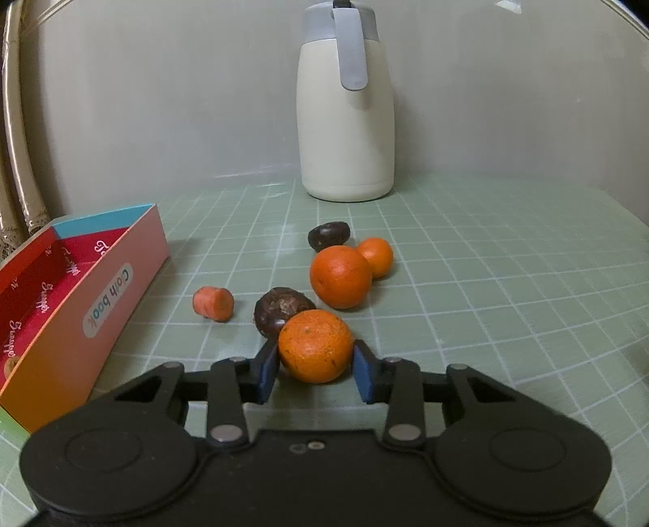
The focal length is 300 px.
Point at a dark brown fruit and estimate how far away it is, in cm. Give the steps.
Location: (282, 310)
Edges: (255, 325), (301, 293)
Apparent size = √((301 − 255)² + (325 − 293)²) = 56 px
Physical size ≈ 3.4 cm
Depth = focal length × physical size ÷ apparent size = 300 × 3.4 ÷ 56 = 18.2 cm
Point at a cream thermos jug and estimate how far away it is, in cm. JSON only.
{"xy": [345, 106], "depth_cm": 30.0}
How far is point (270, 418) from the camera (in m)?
0.14
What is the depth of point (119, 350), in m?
0.17
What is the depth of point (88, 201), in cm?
51.7
